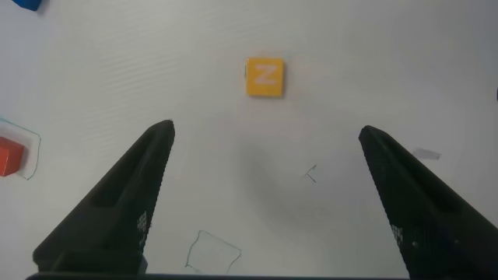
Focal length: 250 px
Query: Estimate depth: the block seen at [263, 67]. In cm, please.
Result: 20.2 cm
Query: Quick check: width of the block seen at [263, 67]? In cm, please.
Result: 3.0 cm
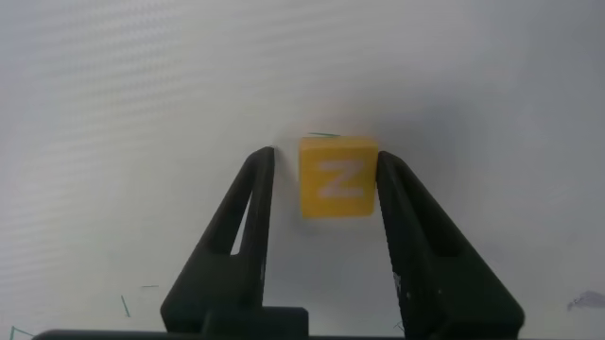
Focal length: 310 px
Query: Estimate depth: the block. In cm, please.
Result: 13.2 cm
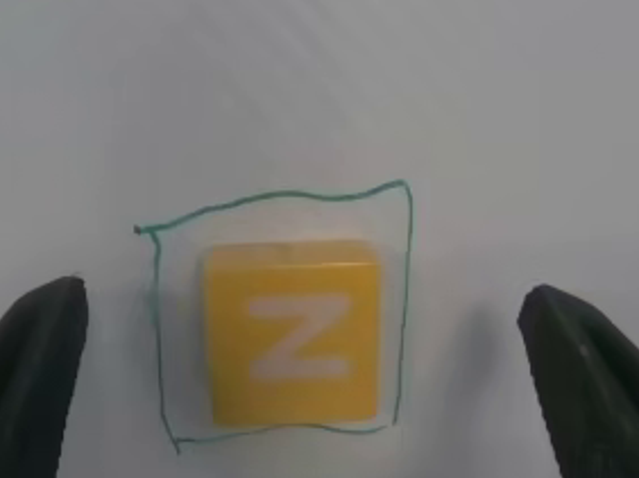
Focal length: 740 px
Query: Estimate depth: the block. In cm, please.
Result: 12.4 cm
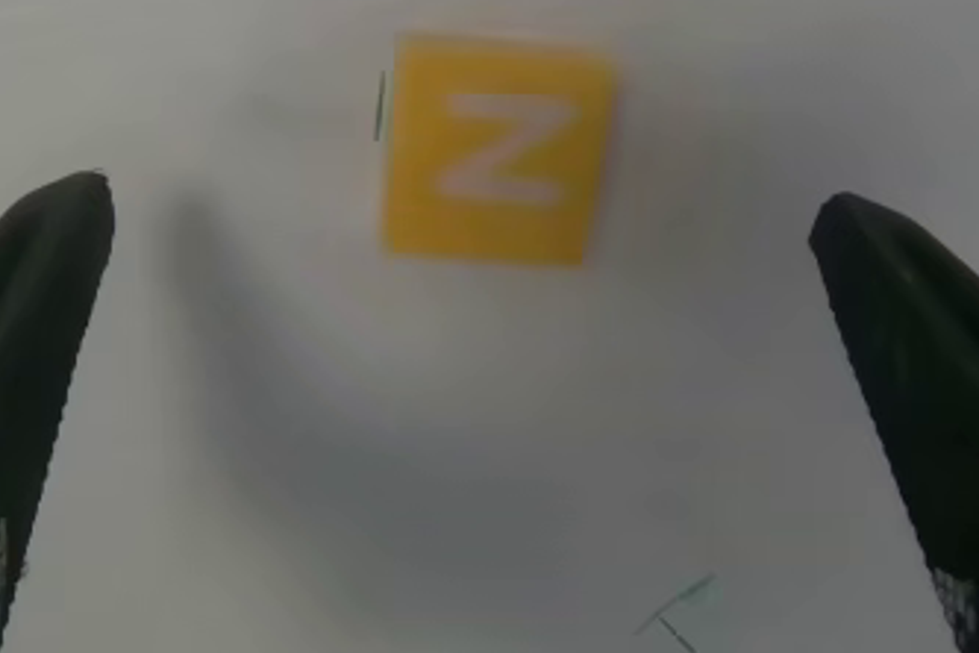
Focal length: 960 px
Query: Estimate depth: the block. In cm, please.
Result: 12.8 cm
